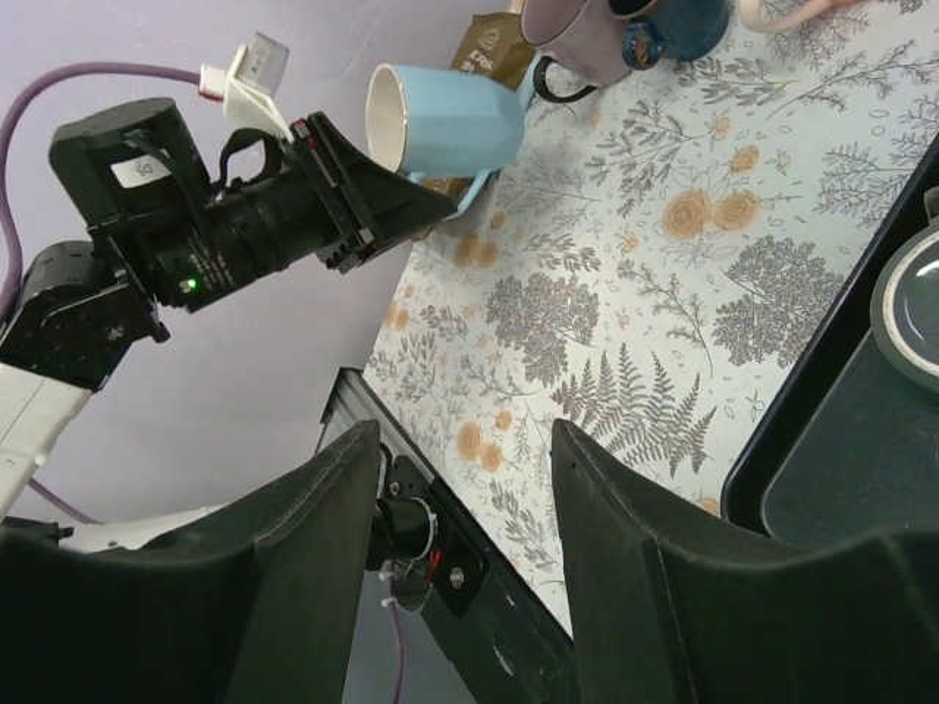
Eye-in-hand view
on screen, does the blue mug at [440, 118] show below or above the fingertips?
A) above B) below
A) above
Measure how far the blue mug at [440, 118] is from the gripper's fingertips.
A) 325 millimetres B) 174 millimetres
A) 325 millimetres
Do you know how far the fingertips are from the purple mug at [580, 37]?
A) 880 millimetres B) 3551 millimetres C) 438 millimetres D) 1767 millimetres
C) 438 millimetres
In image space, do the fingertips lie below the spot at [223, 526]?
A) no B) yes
A) no
